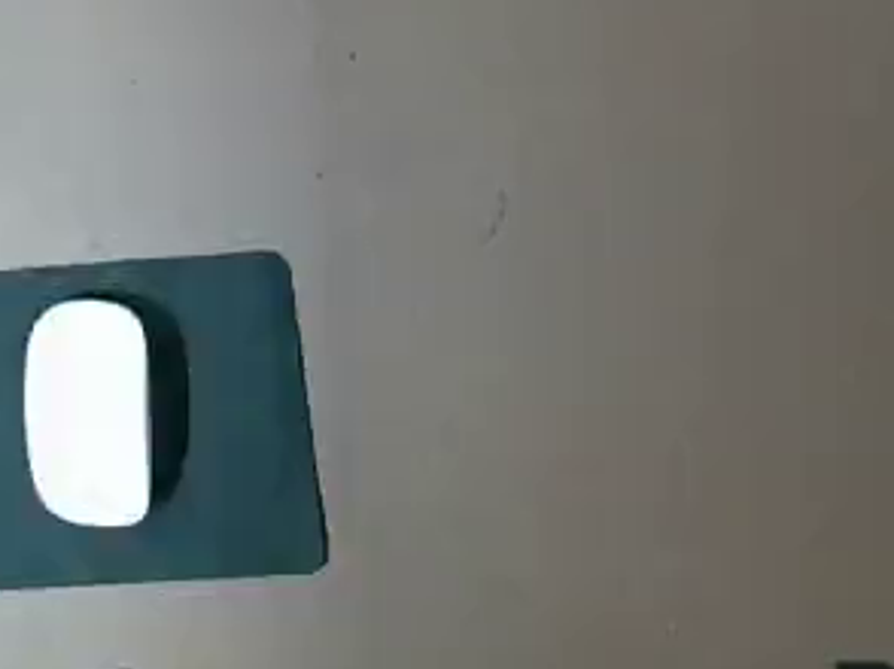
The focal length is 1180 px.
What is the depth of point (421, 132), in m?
0.543
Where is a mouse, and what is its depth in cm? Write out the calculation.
Location: (92, 409)
Opposite edges: (88, 299), (88, 524)
Size in the image = 524 - 299 = 225 px
Real size ~ 11.0 cm
Depth = focal length * real size / size in the image = 1180 * 11.0 / 225 = 57.7 cm
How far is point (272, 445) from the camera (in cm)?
57.5
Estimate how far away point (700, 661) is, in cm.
58.7
